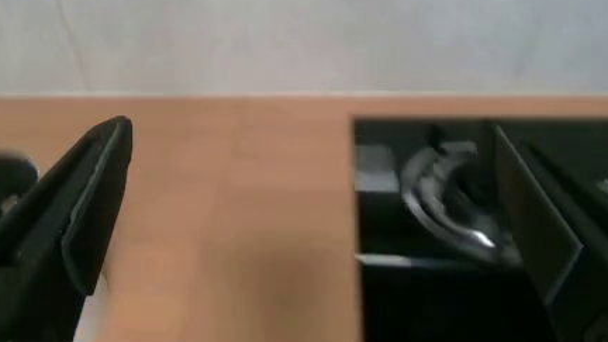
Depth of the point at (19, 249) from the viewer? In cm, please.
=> 7.7 centimetres
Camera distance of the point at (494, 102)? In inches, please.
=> 29.8 inches
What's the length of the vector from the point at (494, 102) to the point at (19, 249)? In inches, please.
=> 30.6 inches
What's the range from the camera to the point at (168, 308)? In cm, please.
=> 50.1 centimetres
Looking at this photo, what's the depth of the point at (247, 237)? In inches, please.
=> 22.4 inches
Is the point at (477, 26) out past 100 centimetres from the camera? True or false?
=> false
